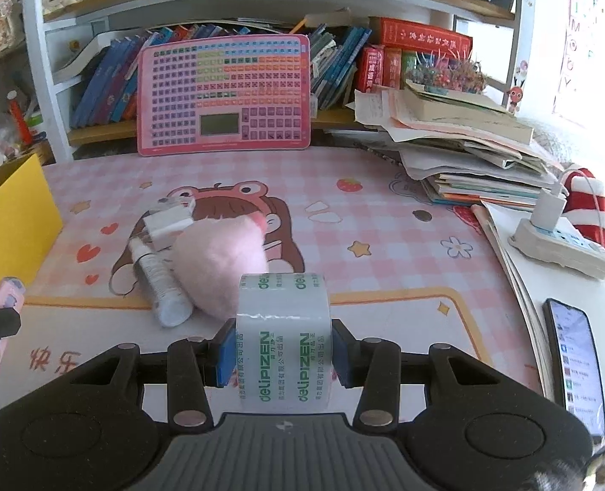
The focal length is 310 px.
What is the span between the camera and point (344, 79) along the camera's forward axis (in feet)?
1.850

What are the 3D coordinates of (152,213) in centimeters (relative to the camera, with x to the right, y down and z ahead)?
(-18.4, -4.1, 36.0)

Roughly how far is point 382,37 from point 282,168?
36.0cm

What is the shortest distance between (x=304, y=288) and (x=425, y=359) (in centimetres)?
5.6

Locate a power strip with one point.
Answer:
[560, 245]

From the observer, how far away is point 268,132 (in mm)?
522

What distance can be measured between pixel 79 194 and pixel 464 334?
562 mm

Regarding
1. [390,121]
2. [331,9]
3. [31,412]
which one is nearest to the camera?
[31,412]

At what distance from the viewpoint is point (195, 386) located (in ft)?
0.218

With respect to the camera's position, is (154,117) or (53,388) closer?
(53,388)

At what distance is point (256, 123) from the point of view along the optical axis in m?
0.516

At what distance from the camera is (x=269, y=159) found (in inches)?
19.83

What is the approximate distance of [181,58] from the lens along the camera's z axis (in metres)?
0.468

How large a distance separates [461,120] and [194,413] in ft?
1.608

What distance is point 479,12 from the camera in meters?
0.458

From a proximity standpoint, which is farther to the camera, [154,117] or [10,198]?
[154,117]

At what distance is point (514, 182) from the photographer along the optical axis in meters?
0.398

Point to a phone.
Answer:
(572, 358)

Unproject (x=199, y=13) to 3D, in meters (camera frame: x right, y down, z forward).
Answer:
(-0.230, -0.547, 0.568)
